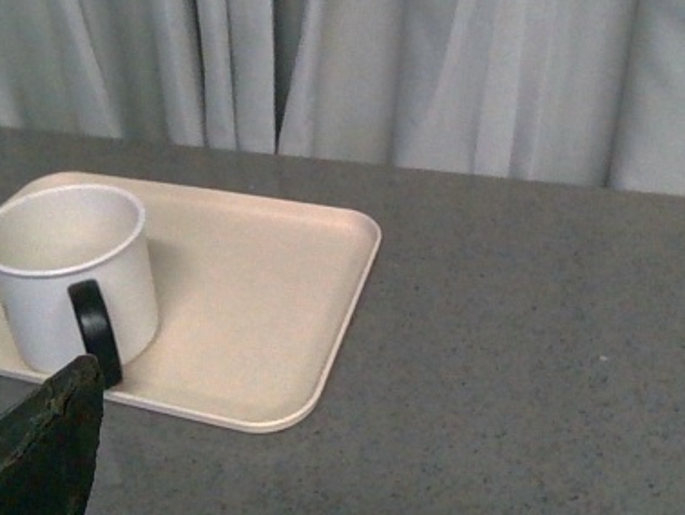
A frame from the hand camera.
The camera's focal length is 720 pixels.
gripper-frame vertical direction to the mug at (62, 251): down
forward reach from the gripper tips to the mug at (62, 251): 30 centimetres
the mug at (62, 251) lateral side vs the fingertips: left
